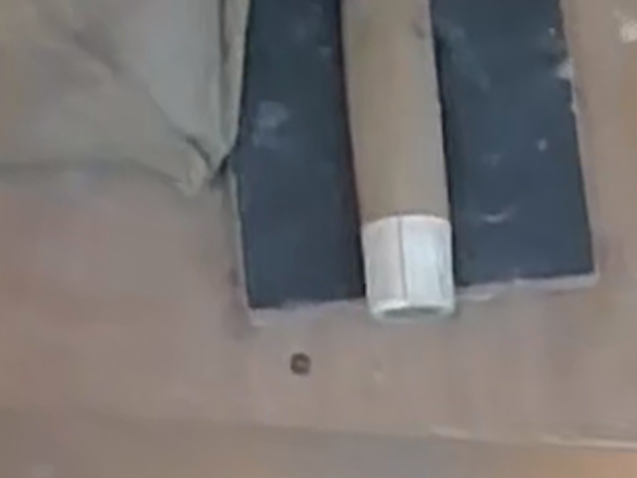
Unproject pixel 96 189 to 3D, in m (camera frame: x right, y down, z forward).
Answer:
(-0.074, -0.017, 0.493)

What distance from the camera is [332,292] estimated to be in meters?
0.47

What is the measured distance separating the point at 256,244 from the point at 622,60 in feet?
0.46

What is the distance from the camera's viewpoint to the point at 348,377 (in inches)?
19.16

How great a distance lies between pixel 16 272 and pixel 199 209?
2.70 inches

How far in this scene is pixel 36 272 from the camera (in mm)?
499

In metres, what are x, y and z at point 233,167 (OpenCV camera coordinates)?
(-0.027, -0.023, 0.473)

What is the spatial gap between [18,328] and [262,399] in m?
0.09

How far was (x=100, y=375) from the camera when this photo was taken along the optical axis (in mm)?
502

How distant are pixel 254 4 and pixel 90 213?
0.09 m

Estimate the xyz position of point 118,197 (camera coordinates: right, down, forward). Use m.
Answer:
(-0.067, -0.014, 0.492)

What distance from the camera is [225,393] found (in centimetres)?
49.0

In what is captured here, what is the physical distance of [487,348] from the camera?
0.48 metres

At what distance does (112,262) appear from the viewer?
495mm

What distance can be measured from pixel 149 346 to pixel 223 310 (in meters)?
0.03

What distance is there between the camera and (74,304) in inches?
19.63

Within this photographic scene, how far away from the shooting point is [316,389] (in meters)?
0.49

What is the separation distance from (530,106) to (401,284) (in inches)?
3.24
